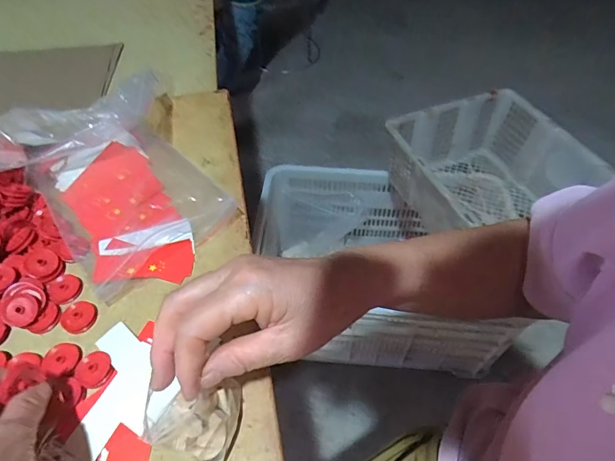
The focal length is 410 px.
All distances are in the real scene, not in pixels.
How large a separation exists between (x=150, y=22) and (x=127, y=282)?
526mm

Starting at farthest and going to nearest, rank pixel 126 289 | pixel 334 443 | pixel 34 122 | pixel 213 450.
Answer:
pixel 334 443 → pixel 34 122 → pixel 126 289 → pixel 213 450

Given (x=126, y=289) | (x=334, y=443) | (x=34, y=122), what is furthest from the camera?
(x=334, y=443)

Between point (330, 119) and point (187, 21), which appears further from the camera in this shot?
point (330, 119)

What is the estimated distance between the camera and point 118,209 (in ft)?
1.467

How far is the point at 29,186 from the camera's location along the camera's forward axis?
0.453 meters

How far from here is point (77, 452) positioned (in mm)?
307

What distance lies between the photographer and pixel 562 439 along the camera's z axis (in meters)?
0.259

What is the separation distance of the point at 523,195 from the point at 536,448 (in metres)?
0.873

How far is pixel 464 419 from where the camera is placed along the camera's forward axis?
0.445 meters

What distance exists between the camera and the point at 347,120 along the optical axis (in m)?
1.601

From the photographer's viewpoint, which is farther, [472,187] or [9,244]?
[472,187]

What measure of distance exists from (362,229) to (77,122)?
93.7 cm

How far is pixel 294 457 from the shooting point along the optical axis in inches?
38.63

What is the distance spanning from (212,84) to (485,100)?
0.682 m

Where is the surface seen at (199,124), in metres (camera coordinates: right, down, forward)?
(-0.138, -0.136, 0.532)

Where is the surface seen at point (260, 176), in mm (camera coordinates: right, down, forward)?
(-175, -202, 1538)

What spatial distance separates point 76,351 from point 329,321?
23.7 cm

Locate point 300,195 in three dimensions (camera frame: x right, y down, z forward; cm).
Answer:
(-2.0, -10.0, 117.9)

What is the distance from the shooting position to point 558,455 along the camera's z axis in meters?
0.256

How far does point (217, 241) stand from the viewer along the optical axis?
416 mm

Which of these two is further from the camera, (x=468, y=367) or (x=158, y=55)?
(x=468, y=367)

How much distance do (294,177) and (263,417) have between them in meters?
0.876
